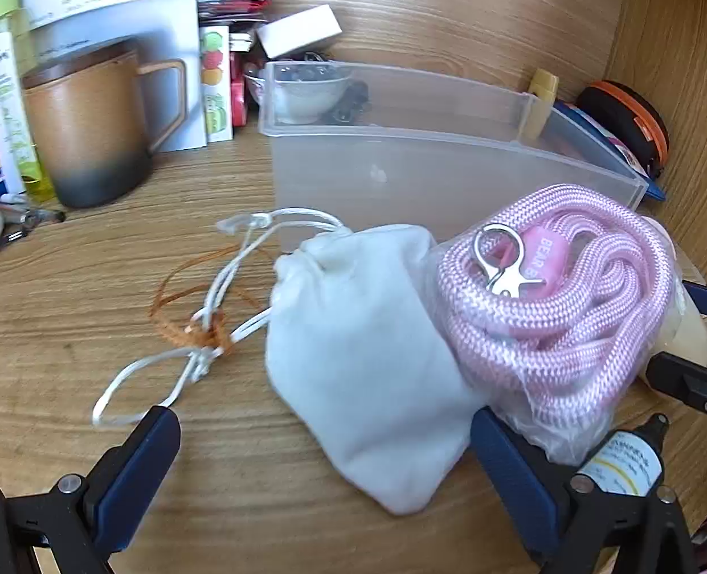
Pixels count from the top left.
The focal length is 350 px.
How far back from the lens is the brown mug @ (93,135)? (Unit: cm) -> Approximately 16.5 cm.
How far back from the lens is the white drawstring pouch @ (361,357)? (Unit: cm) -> Approximately 10.3 cm.
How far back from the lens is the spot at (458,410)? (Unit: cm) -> Approximately 10.4 cm.
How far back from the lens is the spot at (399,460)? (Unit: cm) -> Approximately 10.4 cm.
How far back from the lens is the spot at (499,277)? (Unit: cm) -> Approximately 10.7 cm.
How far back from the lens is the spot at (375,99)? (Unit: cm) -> Approximately 28.2 cm.
